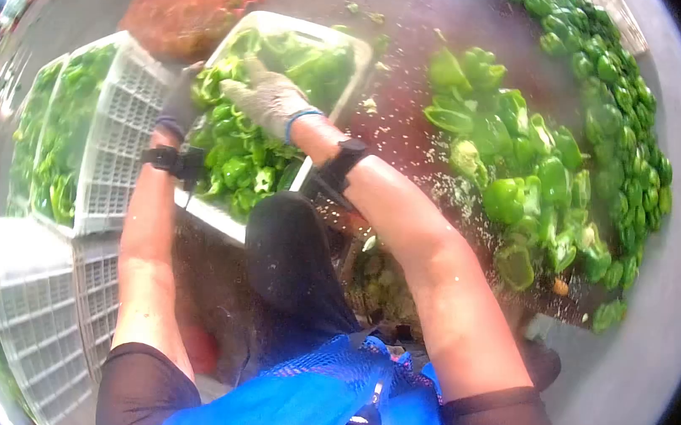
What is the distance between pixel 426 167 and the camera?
42.9cm

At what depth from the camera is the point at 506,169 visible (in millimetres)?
444

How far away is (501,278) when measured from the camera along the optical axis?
434 millimetres

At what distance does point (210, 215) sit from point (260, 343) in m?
0.30

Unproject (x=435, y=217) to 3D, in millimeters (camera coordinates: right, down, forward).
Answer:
(89, 5, 232)

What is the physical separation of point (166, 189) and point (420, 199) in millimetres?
333

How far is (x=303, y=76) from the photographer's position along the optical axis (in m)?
0.49

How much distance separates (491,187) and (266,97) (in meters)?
0.39

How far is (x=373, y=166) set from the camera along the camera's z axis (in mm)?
258

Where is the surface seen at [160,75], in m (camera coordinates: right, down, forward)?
(-0.504, -0.389, 0.523)

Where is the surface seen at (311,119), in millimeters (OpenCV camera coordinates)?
(-31, -104, 273)

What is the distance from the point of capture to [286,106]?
273 mm

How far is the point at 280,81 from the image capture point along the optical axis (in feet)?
0.94

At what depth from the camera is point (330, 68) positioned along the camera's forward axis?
0.49 m

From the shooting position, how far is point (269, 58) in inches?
19.96

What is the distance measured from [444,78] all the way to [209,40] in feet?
2.22

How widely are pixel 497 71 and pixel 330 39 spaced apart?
38.2cm

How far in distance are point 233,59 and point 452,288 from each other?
17.29 inches
